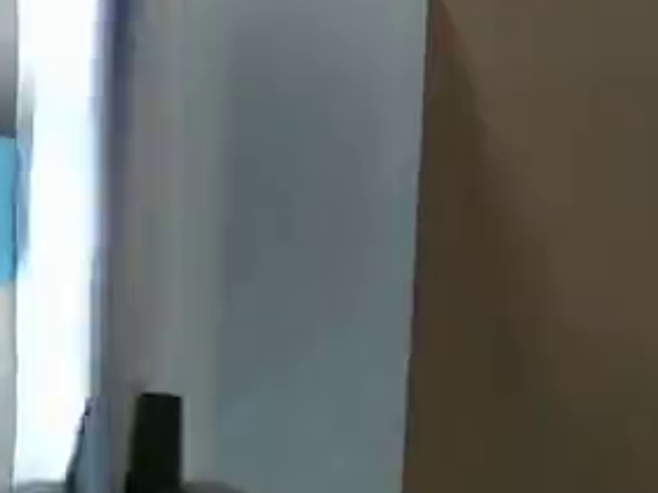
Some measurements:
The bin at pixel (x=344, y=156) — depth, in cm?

21.8

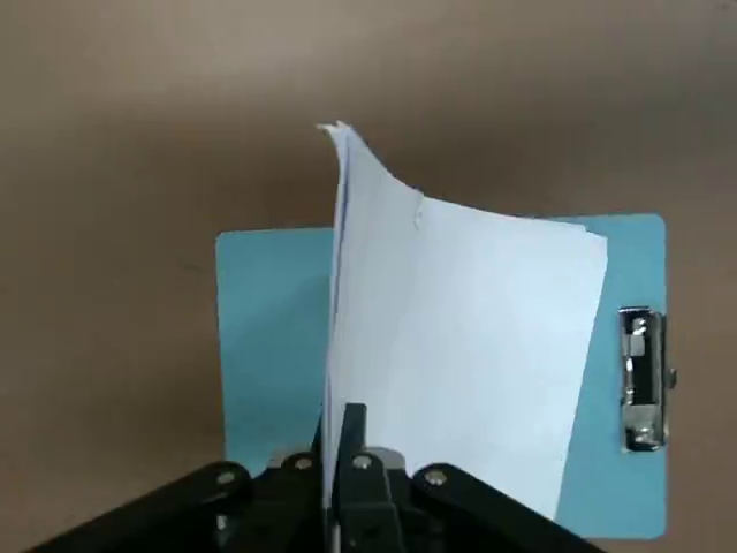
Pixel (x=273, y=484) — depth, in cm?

10.1

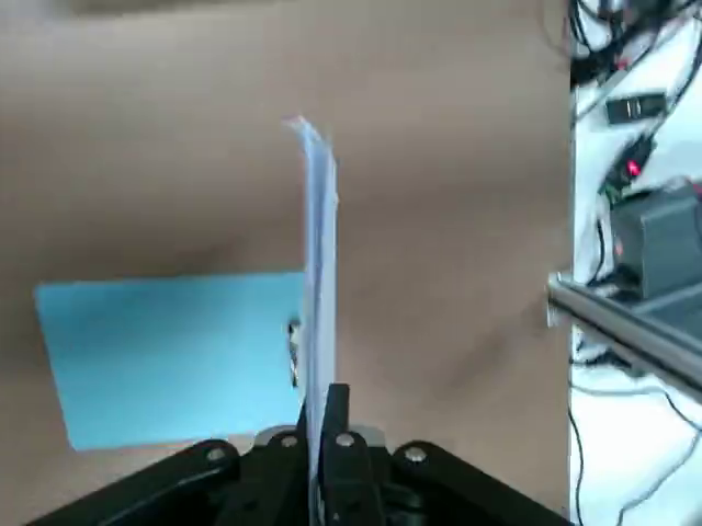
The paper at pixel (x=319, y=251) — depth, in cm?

13.1

